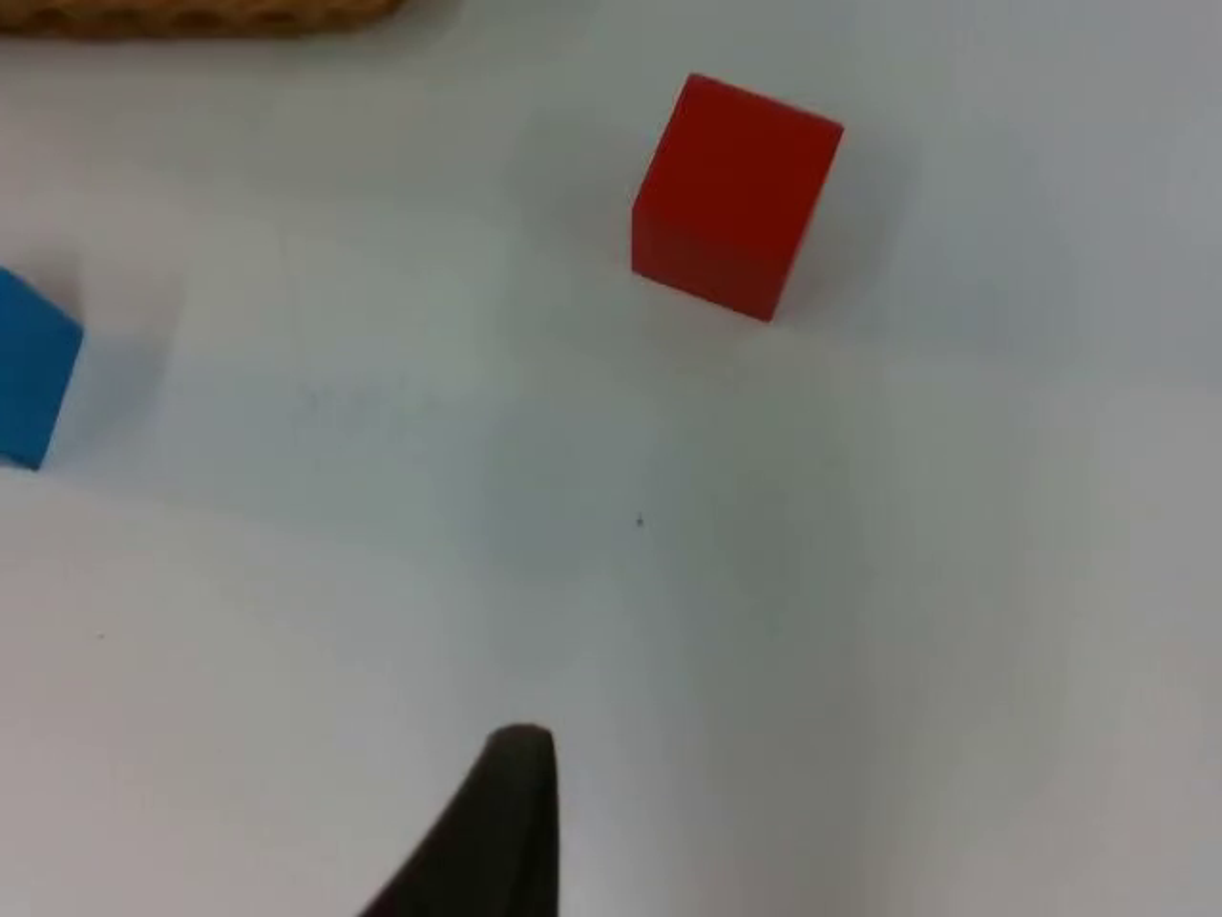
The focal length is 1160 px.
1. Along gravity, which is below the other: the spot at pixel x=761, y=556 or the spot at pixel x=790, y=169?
spot at pixel x=761, y=556
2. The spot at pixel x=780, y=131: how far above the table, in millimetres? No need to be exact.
48
